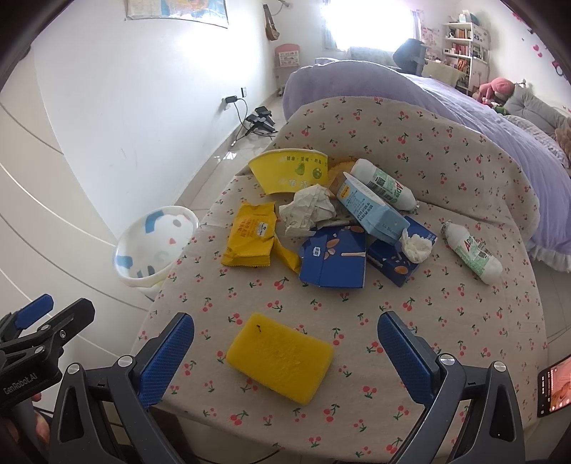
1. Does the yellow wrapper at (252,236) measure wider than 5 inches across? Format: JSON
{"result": false}
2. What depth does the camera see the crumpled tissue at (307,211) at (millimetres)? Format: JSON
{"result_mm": 253}
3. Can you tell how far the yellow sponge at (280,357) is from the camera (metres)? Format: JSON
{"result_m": 0.171}
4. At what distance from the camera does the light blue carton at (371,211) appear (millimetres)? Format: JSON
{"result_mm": 221}
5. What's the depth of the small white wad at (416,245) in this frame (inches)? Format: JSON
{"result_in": 8.5}
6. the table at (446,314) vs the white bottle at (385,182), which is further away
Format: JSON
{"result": "white bottle"}
